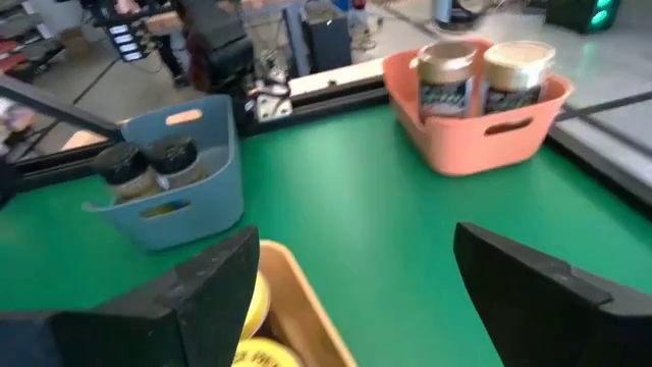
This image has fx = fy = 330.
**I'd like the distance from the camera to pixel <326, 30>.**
193.4 cm

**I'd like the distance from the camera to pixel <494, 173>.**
36.2 cm

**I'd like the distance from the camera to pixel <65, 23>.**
345.7 cm

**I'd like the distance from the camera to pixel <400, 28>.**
315.4 cm

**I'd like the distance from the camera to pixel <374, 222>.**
33.9 cm

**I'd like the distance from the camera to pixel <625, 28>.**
252.3 cm

